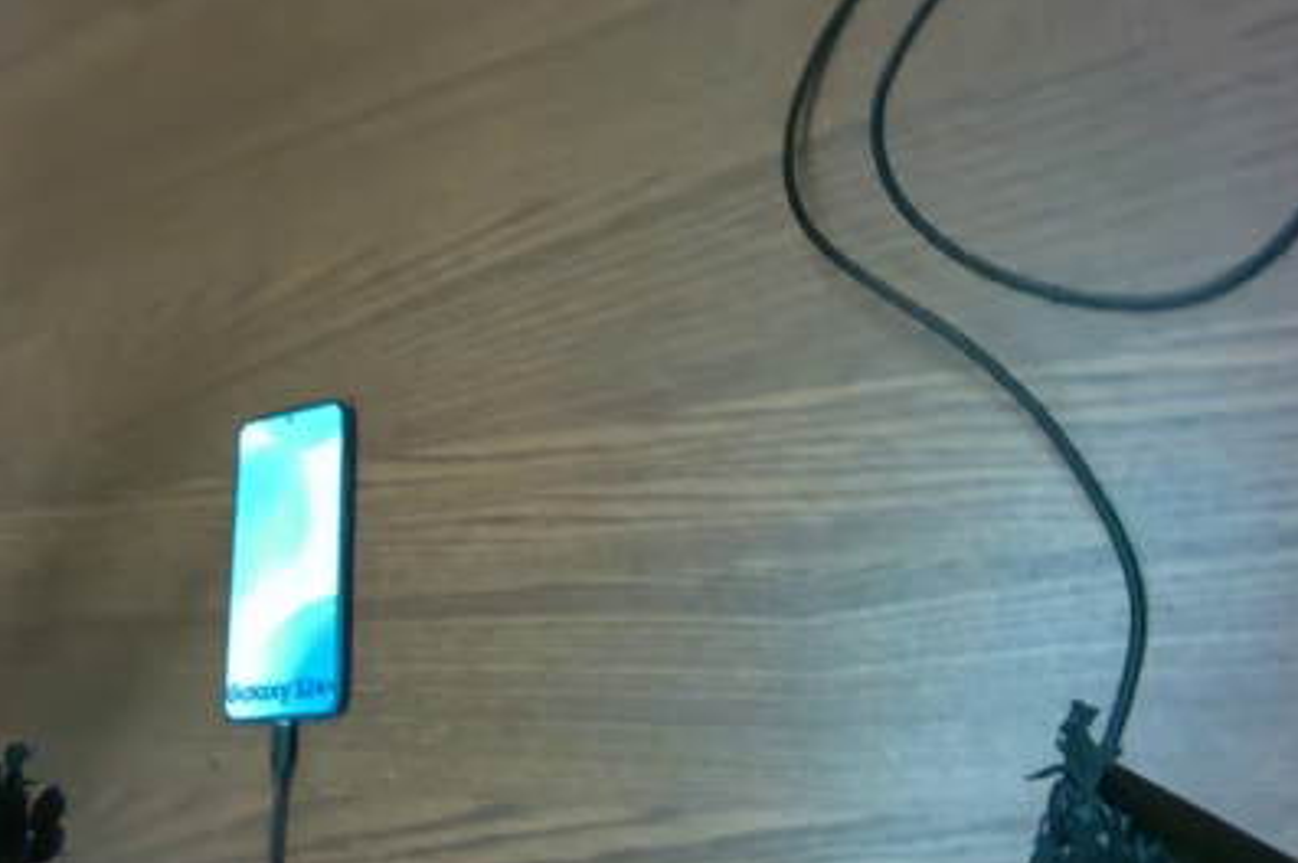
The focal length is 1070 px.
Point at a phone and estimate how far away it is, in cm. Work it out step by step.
Pixel: (295, 478)
Edge pixels: (285, 715), (295, 408)
Size in pixels = √((295 - 285)² + (715 - 408)²) = 307 px
Real size ≈ 15.7 cm
Distance from the camera = focal length · real size / size in pixels = 1070 · 15.7 / 307 = 54.7 cm
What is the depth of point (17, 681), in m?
0.629
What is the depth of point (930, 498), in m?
0.401
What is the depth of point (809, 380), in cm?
43.7
